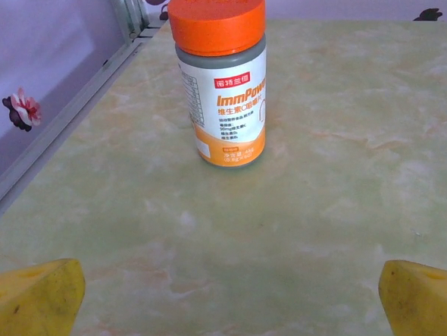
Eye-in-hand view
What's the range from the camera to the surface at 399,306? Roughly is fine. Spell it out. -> Eight centimetres.
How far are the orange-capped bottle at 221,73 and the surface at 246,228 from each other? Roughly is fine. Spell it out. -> Nine centimetres.
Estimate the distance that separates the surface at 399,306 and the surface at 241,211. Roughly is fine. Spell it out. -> Twelve centimetres.
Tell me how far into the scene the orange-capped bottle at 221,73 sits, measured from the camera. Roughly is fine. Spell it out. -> Sixteen centimetres.
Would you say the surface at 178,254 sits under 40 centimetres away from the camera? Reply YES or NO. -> YES.
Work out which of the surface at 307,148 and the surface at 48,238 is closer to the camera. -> The surface at 48,238.
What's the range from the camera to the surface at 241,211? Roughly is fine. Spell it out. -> Twenty centimetres.
